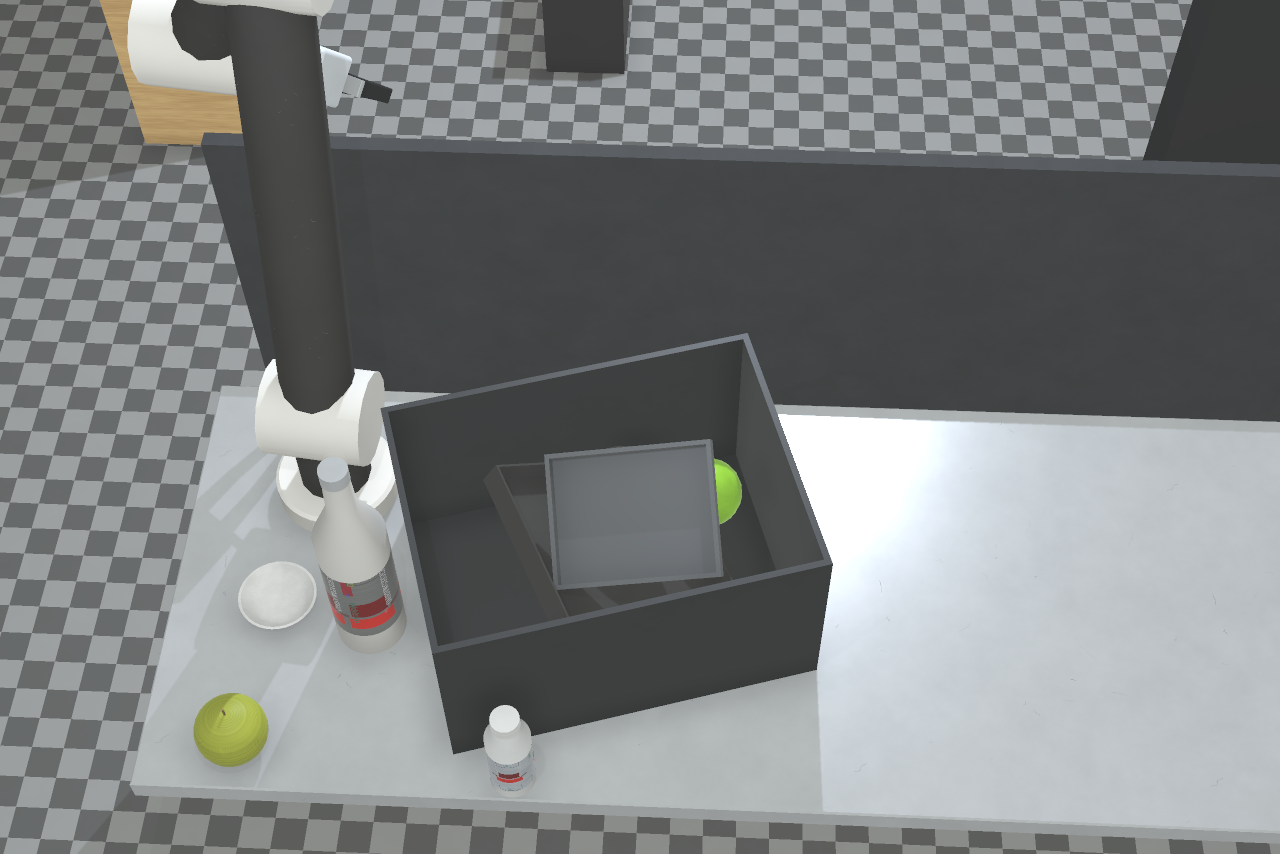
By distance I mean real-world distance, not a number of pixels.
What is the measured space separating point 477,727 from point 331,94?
0.689 meters

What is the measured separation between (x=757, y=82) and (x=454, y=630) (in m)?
1.827

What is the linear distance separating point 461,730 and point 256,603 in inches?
11.96

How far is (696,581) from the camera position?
1965 millimetres

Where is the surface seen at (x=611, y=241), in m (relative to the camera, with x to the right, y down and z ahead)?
(-0.035, -0.226, 2.191)

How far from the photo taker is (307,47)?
64.40 inches

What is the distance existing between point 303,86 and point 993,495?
0.920 m

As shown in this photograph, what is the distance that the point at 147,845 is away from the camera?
2.597m

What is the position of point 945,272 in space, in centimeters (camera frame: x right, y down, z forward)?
(37.5, -19.0, 220.8)

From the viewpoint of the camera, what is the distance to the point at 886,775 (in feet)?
6.142

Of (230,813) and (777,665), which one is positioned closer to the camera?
(777,665)

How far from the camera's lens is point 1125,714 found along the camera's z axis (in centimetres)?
191.1

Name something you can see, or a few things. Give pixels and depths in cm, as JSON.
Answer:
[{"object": "tray", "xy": [633, 515], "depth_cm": 182.5}, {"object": "bowl", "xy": [277, 595], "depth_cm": 199.9}]

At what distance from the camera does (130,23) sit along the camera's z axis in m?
1.736

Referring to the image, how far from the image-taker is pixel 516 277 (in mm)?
2255

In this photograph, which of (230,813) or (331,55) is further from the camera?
(230,813)

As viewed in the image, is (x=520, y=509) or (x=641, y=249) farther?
(x=641, y=249)

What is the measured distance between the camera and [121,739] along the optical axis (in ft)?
8.842
